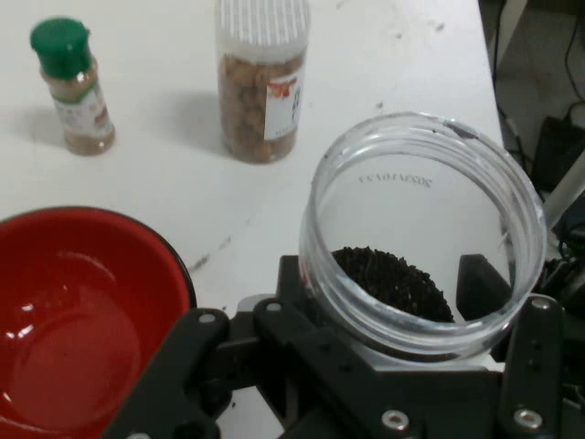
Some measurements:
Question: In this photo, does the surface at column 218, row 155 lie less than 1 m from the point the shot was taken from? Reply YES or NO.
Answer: YES.

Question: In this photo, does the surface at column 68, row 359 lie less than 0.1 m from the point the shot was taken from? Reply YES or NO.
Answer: NO.

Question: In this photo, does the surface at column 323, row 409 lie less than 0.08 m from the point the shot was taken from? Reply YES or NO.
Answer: NO.

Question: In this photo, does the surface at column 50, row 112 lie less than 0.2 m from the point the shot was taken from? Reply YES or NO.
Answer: NO.

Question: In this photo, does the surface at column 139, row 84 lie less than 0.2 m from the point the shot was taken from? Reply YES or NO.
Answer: NO.

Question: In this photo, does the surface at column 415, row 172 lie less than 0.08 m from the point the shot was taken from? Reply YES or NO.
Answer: NO.

